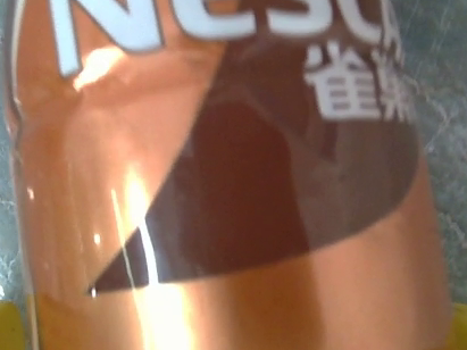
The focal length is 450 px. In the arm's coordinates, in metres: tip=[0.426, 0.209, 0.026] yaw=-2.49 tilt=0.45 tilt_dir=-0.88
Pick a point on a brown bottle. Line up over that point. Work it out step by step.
Brown bottle: pixel (234, 257)
Going straight down, the gripper lands at: (225, 312)
Error right in the image ≈ 0.002 m
Error up in the image ≈ 0.027 m
Image right, in the arm's axes = (cos(yaw), sin(yaw)) = (cos(-2.49), sin(-2.49)) = (-0.795, -0.606)
Image up, in the arm's axes = (-sin(yaw), cos(yaw)) = (0.606, -0.795)
Move = error right × image right + error up × image up = 0.002 × (-0.795, -0.606) + 0.027 × (0.606, -0.795) = (0.015, -0.023) m
Target = tip + move = (0.426, 0.209) + (0.015, -0.023) = (0.441, 0.186) m
Distance to move = √(0.015² + (-0.023)²) = 0.027 m
Lined up already (within 0.02 m)? 0.027 ≥ 0.02, so no
